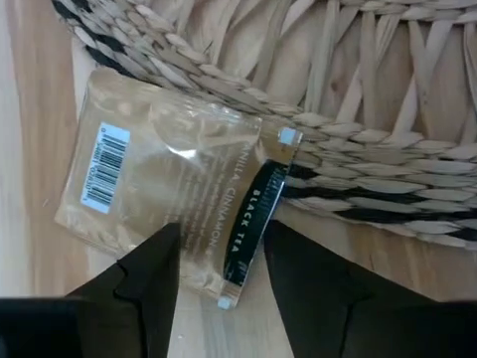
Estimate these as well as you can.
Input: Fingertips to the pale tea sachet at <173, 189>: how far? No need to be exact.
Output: 1 inch
